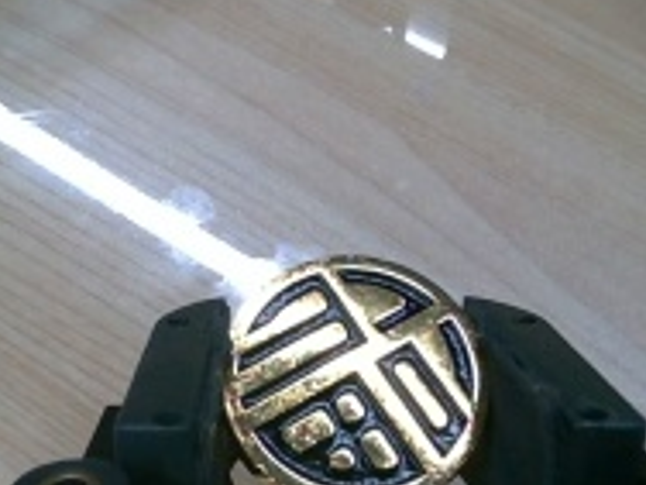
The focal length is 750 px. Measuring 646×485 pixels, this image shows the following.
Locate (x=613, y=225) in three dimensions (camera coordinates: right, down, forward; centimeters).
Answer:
(5.8, -0.3, 15.4)

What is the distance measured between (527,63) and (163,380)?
12.3 centimetres

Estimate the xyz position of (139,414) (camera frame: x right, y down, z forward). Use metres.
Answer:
(-0.018, 0.017, 0.072)

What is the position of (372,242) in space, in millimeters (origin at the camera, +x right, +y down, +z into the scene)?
(10, 0, 150)

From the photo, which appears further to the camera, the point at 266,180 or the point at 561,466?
the point at 266,180

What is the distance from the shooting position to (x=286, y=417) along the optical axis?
0.086 m

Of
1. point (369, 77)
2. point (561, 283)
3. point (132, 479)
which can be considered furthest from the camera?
point (369, 77)

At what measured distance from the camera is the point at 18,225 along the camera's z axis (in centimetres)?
14.9

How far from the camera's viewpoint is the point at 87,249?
147 mm

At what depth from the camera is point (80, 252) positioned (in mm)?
147

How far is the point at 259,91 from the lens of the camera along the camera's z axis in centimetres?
16.5

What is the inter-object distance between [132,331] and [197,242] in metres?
0.022

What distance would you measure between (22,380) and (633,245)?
0.398 ft

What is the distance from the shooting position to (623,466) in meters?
0.071

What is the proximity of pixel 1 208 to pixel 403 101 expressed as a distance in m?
0.087

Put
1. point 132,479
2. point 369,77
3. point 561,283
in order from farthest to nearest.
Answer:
point 369,77 > point 561,283 > point 132,479

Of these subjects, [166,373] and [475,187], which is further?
[475,187]

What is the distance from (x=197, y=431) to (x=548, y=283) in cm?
9.6

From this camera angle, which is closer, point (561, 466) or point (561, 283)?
point (561, 466)

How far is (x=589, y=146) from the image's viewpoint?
163mm

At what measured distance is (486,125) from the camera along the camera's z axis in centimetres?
16.4

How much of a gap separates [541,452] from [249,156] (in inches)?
3.89

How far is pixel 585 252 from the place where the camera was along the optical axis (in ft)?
0.497
